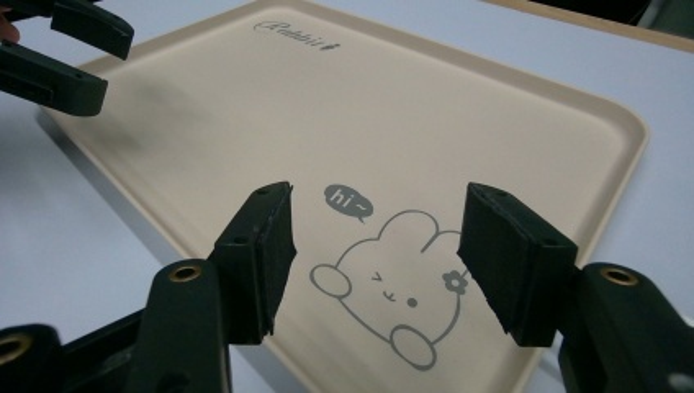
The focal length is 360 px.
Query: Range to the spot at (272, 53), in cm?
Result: 32.7 cm.
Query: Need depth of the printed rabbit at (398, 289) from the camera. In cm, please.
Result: 16.5 cm.
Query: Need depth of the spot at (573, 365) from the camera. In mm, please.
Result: 69 mm.
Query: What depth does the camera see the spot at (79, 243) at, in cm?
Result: 19.1 cm.
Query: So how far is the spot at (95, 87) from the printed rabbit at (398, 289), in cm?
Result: 17.8 cm.
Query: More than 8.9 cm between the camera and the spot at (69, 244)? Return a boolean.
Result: True
